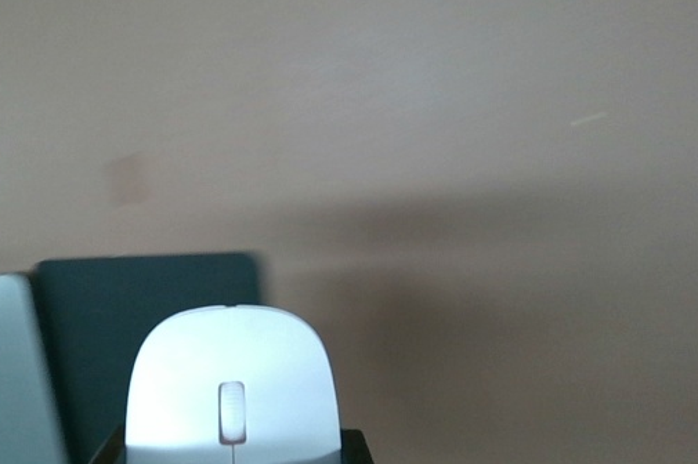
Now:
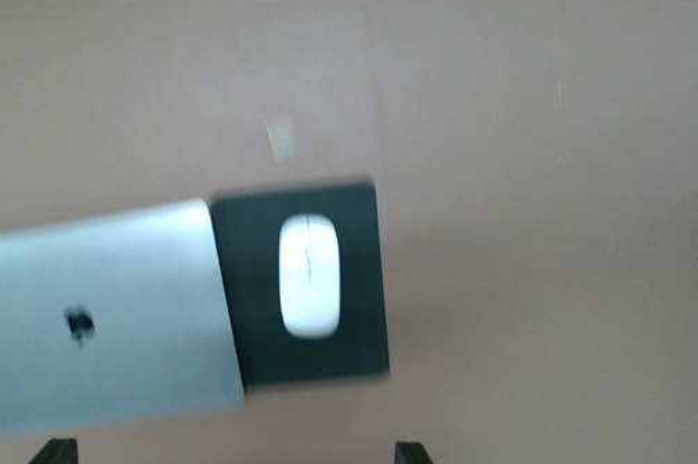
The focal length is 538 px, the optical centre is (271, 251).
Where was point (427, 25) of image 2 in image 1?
[352, 14]
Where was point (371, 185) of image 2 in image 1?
[259, 271]
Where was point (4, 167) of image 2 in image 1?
out of view
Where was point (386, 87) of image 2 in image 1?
[283, 117]
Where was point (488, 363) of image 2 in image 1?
out of view
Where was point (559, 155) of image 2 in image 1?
[580, 246]
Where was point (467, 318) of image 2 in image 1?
out of view
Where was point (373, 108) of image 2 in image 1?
[263, 150]
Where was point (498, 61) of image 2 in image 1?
[476, 78]
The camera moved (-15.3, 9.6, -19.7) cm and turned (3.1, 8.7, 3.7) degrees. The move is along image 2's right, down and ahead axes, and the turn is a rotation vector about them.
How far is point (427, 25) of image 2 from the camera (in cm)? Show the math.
Match in image 1: (352, 14)
Lens distortion: small
Corrected for the turn = (352, 14) rotated by (-3.1, -8.7, -3.7) degrees = (255, 48)
Disparity in x = 255 - 427 = -172 px
Pixels from centre = 255 - 271 = -16 px
Depth = (focal length × move right - pixels from centre × move ahead) / disparity = (538 × (-15.3) - (-16) × (-19.7)) / (-172) = (-8231.4 - 315.2) / (-172) = -8546.6 / (-172) = 49.7 cm
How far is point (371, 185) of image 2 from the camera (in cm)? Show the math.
Match in image 1: (259, 271)
Lens distortion: small
Corrected for the turn = (259, 271) rotated by (-3.1, -8.7, -3.7) degrees = (179, 304)
Disparity in x = 179 - 371 = -192 px
Pixels from centre = 179 - 271 = -92 px
Depth = (focal length × move right - pixels from centre × move ahead) / disparity = (538 × (-15.3) - (-92) × (-19.7)) / (-192) = (-8231.4 - 1812.4) / (-192) = -10043.8 / (-192) = 52.3 cm
